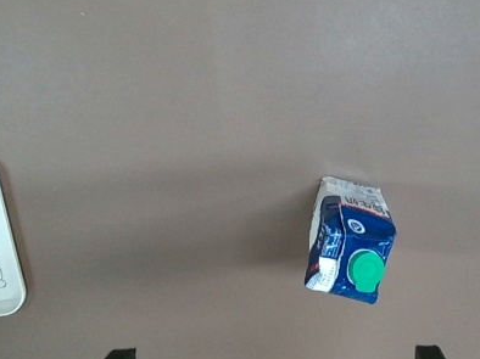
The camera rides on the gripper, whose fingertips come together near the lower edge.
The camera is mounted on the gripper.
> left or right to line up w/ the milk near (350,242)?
Right
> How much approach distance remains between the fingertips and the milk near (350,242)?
Around 9.8in
